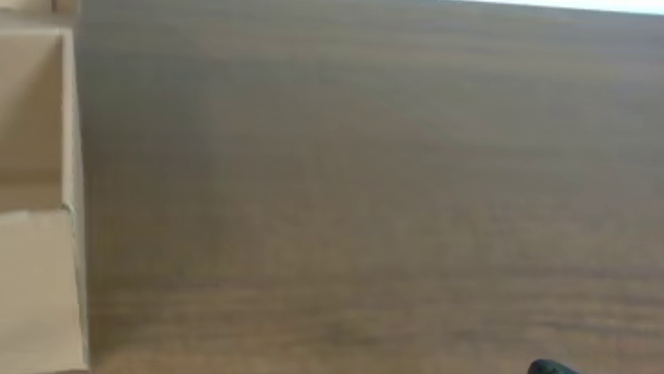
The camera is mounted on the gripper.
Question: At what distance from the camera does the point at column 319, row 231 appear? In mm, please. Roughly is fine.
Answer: 361

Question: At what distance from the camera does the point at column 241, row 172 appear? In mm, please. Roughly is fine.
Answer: 385

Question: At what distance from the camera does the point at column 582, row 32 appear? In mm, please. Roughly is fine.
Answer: 653

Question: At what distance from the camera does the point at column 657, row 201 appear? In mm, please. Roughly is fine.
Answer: 452

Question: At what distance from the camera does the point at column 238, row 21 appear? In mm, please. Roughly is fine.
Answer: 539

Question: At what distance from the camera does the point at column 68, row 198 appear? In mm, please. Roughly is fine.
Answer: 195

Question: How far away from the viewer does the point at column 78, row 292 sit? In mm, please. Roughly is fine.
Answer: 223

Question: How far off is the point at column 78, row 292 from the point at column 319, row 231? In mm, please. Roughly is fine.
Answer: 166

